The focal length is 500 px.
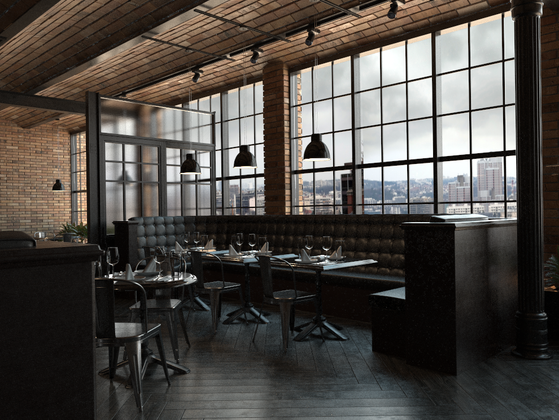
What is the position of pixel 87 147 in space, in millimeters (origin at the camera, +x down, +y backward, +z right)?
(-924, -7442, -2851)

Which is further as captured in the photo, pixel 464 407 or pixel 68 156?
pixel 68 156

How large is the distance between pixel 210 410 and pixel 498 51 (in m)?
4.92

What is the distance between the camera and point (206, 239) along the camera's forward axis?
642 cm

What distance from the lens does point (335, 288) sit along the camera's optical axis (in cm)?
595

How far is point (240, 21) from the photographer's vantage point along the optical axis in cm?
632

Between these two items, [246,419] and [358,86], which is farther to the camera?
[358,86]

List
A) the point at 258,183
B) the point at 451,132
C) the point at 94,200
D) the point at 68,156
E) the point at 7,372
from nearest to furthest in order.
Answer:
the point at 7,372
the point at 451,132
the point at 94,200
the point at 258,183
the point at 68,156

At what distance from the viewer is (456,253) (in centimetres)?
381

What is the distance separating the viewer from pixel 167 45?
7266mm

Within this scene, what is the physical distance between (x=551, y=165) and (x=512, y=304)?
1.55 m

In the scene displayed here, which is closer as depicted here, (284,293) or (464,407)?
(464,407)

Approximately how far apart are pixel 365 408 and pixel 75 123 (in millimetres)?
12004

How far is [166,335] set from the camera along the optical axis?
5.16 meters

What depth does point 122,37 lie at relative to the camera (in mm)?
6443

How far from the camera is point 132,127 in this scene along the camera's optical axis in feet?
26.2

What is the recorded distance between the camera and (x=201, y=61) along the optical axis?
7445 mm

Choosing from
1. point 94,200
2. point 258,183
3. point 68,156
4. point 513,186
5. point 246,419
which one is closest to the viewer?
point 246,419

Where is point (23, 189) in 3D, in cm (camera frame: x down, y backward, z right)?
(-52, -1290, -659)

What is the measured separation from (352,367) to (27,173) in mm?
11628

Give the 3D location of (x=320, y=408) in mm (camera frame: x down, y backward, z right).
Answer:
(1267, -3197, 262)

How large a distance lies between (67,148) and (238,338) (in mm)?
10647

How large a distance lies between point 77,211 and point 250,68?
7.78m
